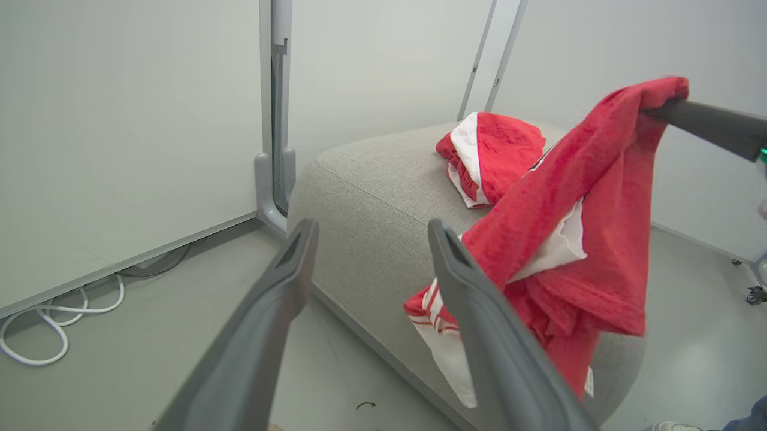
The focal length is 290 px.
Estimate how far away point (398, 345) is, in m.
0.435
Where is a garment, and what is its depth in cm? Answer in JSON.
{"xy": [491, 148], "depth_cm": 39.1}
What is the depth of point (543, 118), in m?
1.346
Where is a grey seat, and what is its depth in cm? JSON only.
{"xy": [374, 189], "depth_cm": 44.1}
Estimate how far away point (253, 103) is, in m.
0.653
